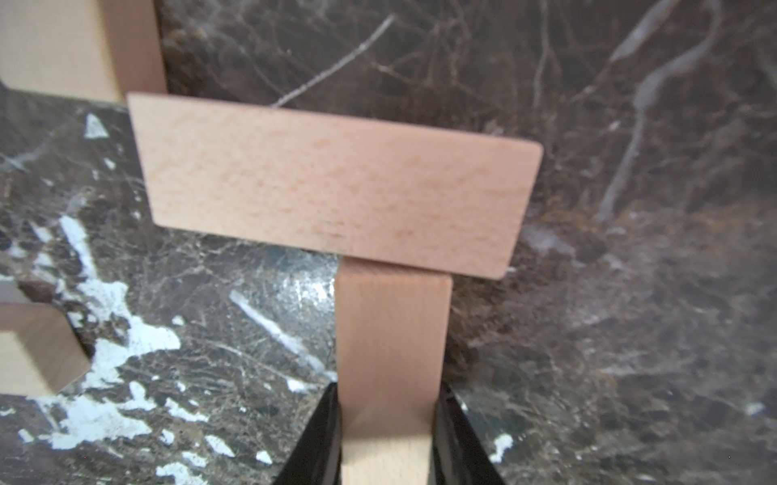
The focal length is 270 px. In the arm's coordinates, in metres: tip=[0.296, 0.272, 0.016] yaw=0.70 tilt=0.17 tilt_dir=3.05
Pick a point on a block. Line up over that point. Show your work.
Block: at (392, 302)
Going straight down, the gripper lands at: (387, 398)
Error right in the picture ≈ 0.003 m
Error up in the picture ≈ 0.044 m
Picture right, in the arm's axes = (cos(yaw), sin(yaw)) = (cos(0.70), sin(0.70)) = (0.765, 0.644)
Picture up, in the arm's axes = (-sin(yaw), cos(yaw)) = (-0.644, 0.765)
Move = error right × picture right + error up × picture up = 0.003 × (0.765, 0.644) + 0.044 × (-0.644, 0.765) = (-0.026, 0.036) m
Goal = tip + move = (0.296, 0.272) + (-0.026, 0.036) = (0.270, 0.308) m
Length of the move = √((-0.026)² + 0.036²) = 0.044 m
Lined up before the move (within 0.02 m)? 0.044 ≥ 0.02, so no
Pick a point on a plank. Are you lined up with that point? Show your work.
Plank: at (381, 190)
Going straight down, the gripper lands at: (387, 398)
Error right in the picture ≈ -0.001 m
Error up in the picture ≈ 0.069 m
Picture right, in the arm's axes = (cos(yaw), sin(yaw)) = (cos(0.70), sin(0.70)) = (0.765, 0.644)
Picture up, in the arm's axes = (-sin(yaw), cos(yaw)) = (-0.644, 0.765)
Move = error right × picture right + error up × picture up = -0.001 × (0.765, 0.644) + 0.069 × (-0.644, 0.765) = (-0.045, 0.052) m
Goal = tip + move = (0.296, 0.272) + (-0.045, 0.052) = (0.251, 0.324) m
Length of the move = √((-0.045)² + 0.052²) = 0.069 m
Lined up (within 0.02 m)? 0.069 ≥ 0.02, so no
